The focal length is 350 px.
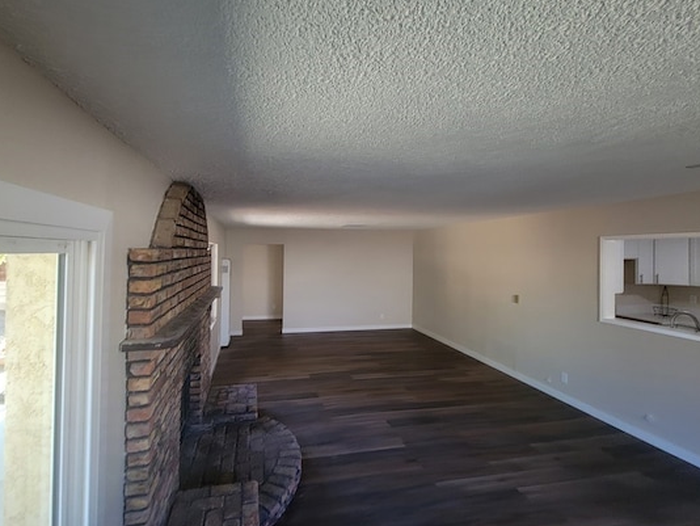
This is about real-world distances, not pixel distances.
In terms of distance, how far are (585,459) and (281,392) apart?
3.18 meters

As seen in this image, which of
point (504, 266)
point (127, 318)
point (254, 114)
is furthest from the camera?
point (504, 266)

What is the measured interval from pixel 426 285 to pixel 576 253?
3669 millimetres

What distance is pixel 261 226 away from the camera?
6478mm

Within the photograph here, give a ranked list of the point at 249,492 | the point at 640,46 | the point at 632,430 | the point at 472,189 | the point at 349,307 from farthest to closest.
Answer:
the point at 349,307 → the point at 632,430 → the point at 472,189 → the point at 249,492 → the point at 640,46

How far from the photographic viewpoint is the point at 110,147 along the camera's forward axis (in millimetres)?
1285

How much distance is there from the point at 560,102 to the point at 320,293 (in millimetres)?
6920

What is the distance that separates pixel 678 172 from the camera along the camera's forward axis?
2.22 meters

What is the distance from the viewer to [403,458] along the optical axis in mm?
3163

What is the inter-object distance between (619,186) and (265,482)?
339cm

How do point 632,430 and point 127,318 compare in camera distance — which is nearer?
point 127,318

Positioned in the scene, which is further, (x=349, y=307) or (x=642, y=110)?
(x=349, y=307)

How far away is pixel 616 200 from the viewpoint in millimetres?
3404

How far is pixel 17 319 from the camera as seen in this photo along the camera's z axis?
1046 mm

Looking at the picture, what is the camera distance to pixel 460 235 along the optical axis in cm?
636

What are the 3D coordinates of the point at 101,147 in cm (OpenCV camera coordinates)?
(-93, -43, 121)

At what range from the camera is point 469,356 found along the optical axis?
6131 mm

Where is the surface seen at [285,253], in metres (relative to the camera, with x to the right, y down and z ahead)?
(-1.45, -0.23, 7.52)

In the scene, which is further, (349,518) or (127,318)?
(349,518)

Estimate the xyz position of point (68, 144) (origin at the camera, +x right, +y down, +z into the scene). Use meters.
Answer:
(-0.87, -0.37, 0.99)

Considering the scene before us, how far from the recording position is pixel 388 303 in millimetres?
8227

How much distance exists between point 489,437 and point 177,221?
3438mm

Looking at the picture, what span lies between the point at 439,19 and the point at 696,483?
399cm
